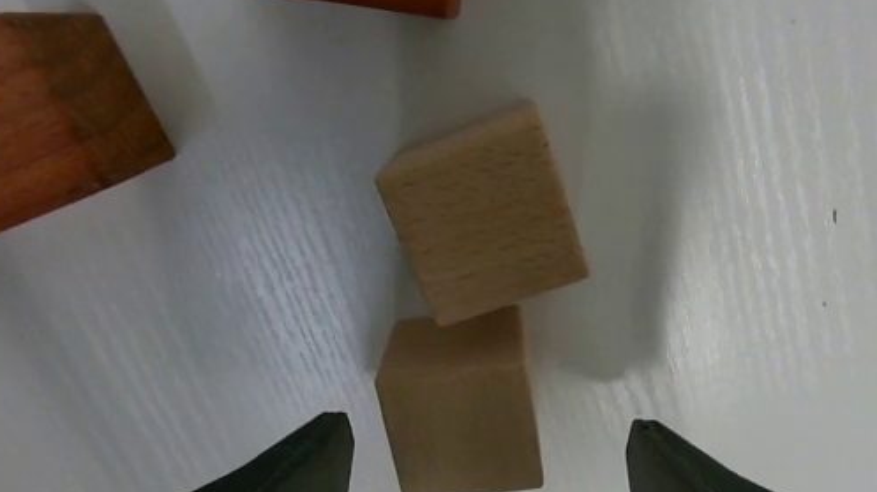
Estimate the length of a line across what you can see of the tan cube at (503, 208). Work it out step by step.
Actual size ~ 2.9 cm
Edge pixels: (403, 245), (562, 187)
Apparent size = sqrt((562 - 403)**2 + (245 - 187)**2) = 169 px
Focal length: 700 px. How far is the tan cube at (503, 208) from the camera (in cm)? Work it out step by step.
Depth = focal length * actual size / apparent size = 700 * 2.9 / 169 = 12.0 cm
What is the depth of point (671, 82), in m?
0.137
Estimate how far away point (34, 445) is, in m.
0.171
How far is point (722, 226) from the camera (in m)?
0.149
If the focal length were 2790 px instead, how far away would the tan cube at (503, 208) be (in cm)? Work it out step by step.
Depth = focal length * actual size / apparent size = 2790 * 2.9 / 169 = 47.9 cm
